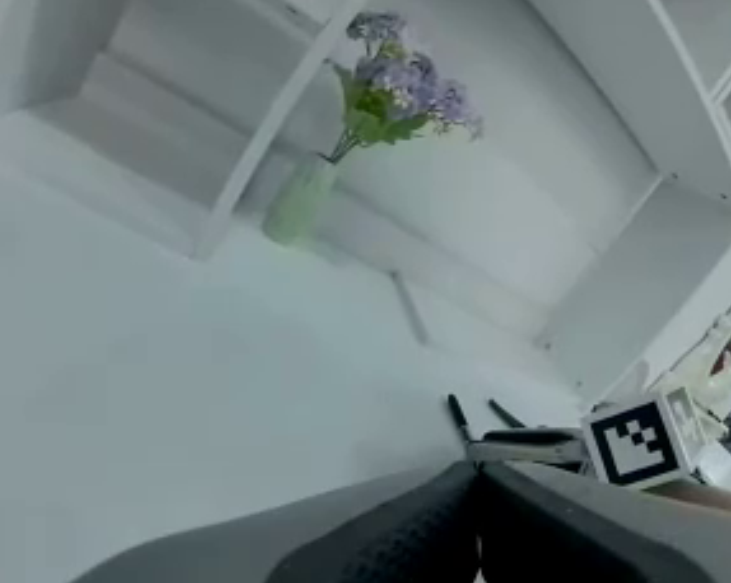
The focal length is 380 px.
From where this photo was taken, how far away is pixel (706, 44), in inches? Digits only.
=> 14.4
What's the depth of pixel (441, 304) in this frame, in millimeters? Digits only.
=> 685
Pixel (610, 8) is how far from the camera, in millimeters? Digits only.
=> 352
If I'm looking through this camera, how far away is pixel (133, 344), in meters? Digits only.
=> 0.270
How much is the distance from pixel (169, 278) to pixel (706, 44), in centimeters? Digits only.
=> 77.0
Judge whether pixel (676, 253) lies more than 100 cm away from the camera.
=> no
